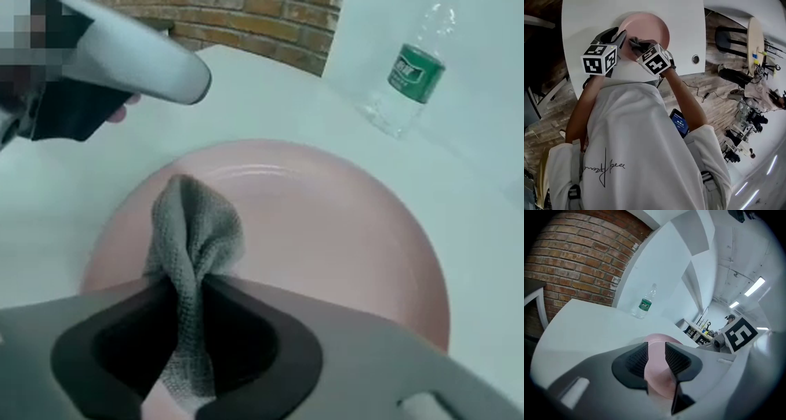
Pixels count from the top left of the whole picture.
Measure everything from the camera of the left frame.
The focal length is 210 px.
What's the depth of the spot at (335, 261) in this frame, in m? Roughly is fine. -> 0.17 m.
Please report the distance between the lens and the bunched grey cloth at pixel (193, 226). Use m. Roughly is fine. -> 0.11 m.
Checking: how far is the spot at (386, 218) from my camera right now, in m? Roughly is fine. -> 0.17 m.
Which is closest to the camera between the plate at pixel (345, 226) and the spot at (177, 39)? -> The plate at pixel (345, 226).
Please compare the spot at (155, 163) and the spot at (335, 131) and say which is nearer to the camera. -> The spot at (155, 163).
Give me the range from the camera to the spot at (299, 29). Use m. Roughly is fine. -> 0.44 m.
